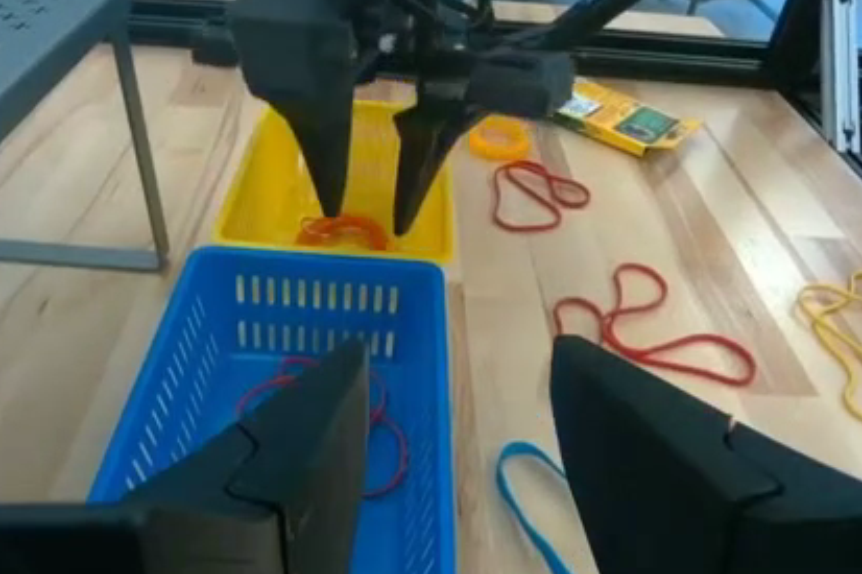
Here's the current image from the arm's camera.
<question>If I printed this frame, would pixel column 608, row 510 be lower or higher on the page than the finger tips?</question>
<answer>lower</answer>
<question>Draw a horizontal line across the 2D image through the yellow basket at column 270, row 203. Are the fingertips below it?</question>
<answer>yes</answer>
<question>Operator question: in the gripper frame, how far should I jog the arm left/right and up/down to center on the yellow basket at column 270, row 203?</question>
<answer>0.091 m left and 0.055 m down</answer>
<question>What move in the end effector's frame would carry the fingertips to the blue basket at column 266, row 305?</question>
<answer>0.077 m left, 0.077 m down and 0.191 m forward</answer>
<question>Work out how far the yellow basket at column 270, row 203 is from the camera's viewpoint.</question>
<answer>0.397 m</answer>
